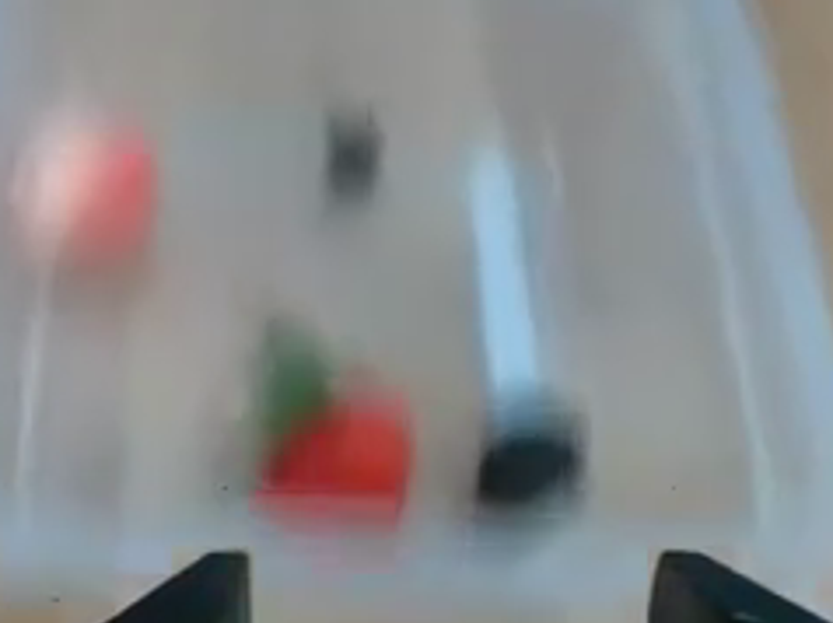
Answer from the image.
Going straight to the red berry from the pink round fruit at (82, 190), does the wrist move toward the image's right or left side?
right
If y coordinates were measured upward from the bottom edge of the photo, which of the red berry or the pink round fruit at (82, 190) would have the smaller y?
the red berry
Suppose the pink round fruit at (82, 190) gets bumped rightward in the photo. Does that move it toward the centre?
yes
